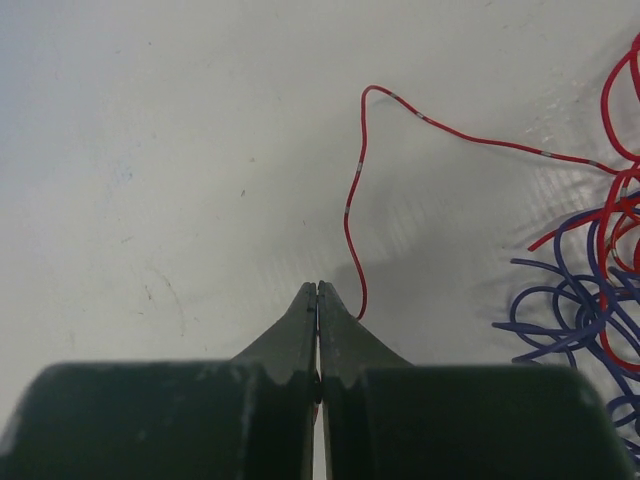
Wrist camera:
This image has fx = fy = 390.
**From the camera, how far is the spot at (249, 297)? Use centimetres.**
19.4 cm

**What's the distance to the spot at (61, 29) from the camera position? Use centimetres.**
23.7 cm

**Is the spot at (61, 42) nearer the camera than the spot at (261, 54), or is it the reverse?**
the spot at (261, 54)

